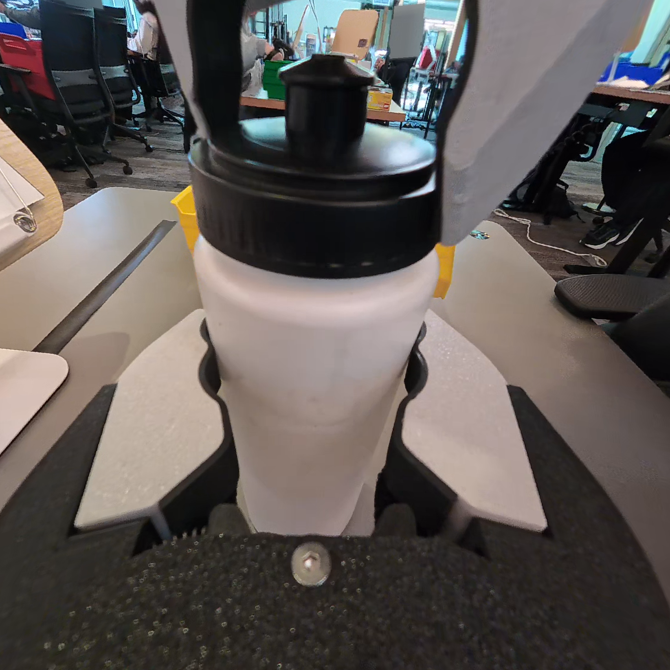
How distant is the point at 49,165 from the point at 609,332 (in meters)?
3.553

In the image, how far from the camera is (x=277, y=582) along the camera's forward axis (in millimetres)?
47

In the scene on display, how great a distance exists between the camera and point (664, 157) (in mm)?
1958

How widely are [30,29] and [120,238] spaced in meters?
3.316

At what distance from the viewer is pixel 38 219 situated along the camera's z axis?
0.218 m

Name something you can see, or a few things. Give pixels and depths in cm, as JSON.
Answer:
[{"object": "grey desk", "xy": [518, 325], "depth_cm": 40.1}, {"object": "black screw lid", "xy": [312, 207], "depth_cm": 6.2}, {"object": "white squeeze bottle", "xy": [312, 351], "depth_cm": 8.1}]

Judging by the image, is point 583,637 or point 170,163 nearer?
point 583,637

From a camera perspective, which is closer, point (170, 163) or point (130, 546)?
point (130, 546)

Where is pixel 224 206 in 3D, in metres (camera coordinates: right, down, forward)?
(-0.023, -0.027, 0.067)

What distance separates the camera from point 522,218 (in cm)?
270.8

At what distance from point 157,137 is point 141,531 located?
4.520 metres

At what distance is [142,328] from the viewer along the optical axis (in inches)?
12.60

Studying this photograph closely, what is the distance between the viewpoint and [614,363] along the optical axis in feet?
1.206

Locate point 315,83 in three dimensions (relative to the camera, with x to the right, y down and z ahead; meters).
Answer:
(-0.004, -0.051, 0.066)

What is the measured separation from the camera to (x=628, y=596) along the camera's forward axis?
0.169 feet

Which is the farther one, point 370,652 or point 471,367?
point 471,367

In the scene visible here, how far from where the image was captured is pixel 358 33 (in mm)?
2006

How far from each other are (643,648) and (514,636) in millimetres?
19
